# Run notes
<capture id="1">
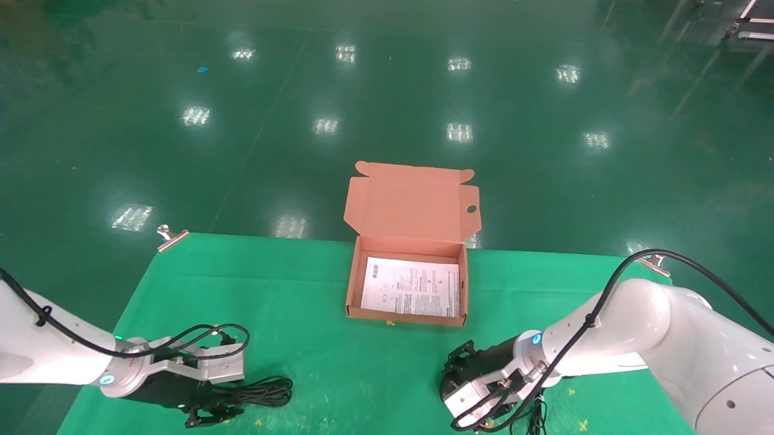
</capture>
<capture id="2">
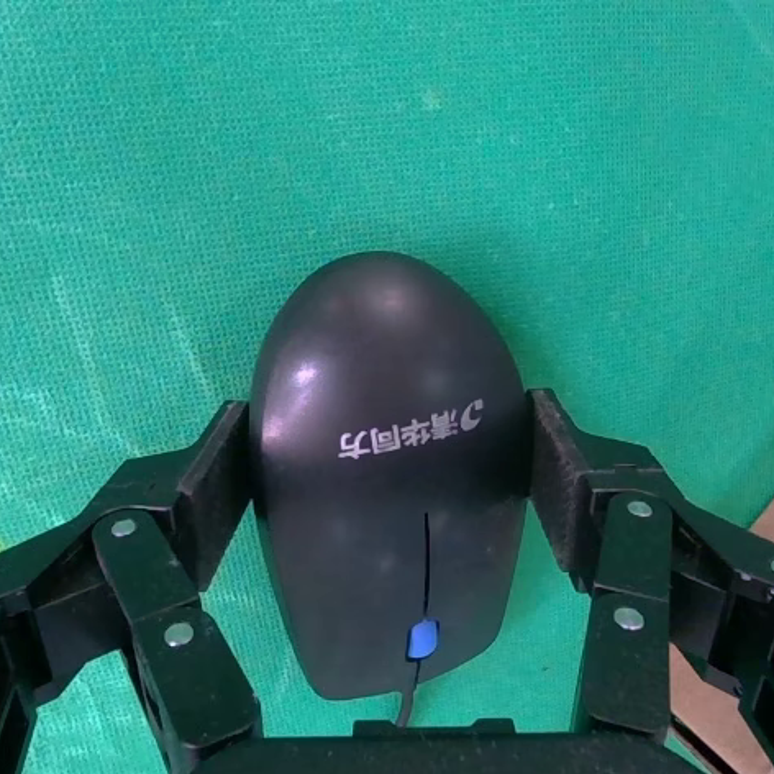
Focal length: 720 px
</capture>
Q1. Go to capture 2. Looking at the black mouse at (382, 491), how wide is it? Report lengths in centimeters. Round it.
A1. I'd put it at 6 cm.

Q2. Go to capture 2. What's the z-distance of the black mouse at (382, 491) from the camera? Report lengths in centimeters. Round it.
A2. I'd say 13 cm.

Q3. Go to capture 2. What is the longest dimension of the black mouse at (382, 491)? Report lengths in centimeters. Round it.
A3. I'd put the black mouse at (382, 491) at 9 cm.

